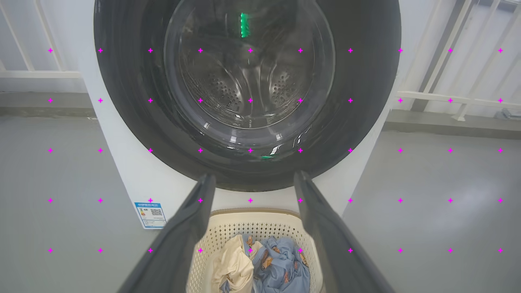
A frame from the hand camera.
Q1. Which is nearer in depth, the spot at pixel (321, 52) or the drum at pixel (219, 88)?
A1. spot at pixel (321, 52)

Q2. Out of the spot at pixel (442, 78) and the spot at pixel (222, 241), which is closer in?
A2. spot at pixel (222, 241)

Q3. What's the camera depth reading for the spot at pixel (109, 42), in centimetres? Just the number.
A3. 28.6

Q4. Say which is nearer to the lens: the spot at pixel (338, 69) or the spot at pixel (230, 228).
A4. spot at pixel (338, 69)

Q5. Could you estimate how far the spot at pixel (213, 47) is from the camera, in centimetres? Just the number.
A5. 35.8

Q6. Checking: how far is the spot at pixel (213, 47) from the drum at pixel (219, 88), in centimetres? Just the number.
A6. 7.6

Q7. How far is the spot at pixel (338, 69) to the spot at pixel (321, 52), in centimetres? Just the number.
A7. 4.1

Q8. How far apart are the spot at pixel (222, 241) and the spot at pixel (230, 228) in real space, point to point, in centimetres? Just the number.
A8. 4.6

